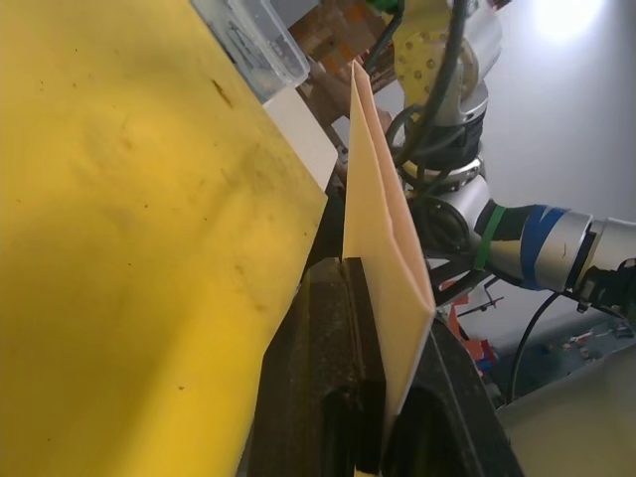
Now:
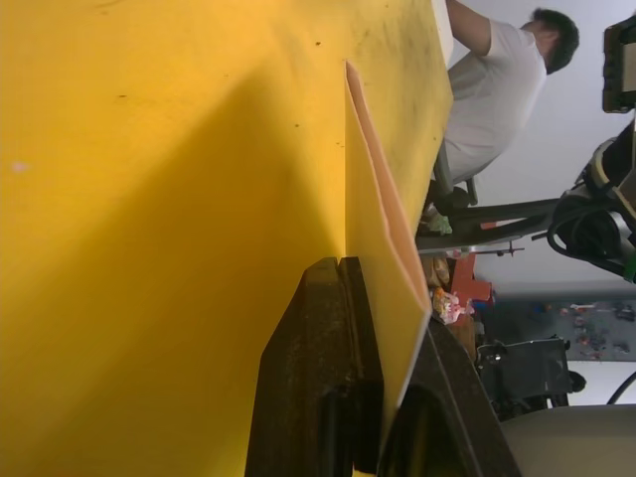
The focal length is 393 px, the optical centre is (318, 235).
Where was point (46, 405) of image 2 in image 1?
out of view
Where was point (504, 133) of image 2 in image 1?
hidden
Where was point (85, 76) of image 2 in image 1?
out of view
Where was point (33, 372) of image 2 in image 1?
out of view
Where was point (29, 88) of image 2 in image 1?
out of view
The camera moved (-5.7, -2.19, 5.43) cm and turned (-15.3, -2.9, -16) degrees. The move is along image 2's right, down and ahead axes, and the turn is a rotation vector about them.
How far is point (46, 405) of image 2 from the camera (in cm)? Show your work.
In image 1: out of view, so can't triangulate
Estimated depth ≈ 6.3 cm
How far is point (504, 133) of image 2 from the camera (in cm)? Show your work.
In image 1: hidden, so can't triangulate
Estimated depth ≈ 104.1 cm
